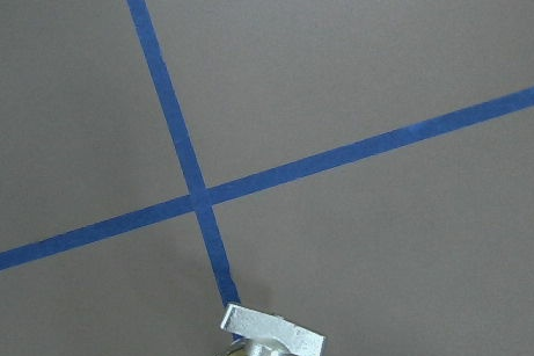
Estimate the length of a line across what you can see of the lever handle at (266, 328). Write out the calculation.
True size ≈ 4.8 cm
Edge pixels: (225, 314), (322, 348)
Size in the image = sqrt((322 - 225)^2 + (348 - 314)^2) = 103 px
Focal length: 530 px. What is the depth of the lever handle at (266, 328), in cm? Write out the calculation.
Distance from the camera = focal length * true size / size in the image = 530 * 4.8 / 103 = 24.7 cm
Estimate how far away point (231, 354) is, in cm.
27.0
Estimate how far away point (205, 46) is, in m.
0.31
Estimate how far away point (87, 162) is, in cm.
31.5
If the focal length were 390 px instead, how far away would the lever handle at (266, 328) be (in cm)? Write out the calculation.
Distance from the camera = focal length * true size / size in the image = 390 * 4.8 / 103 = 18.2 cm
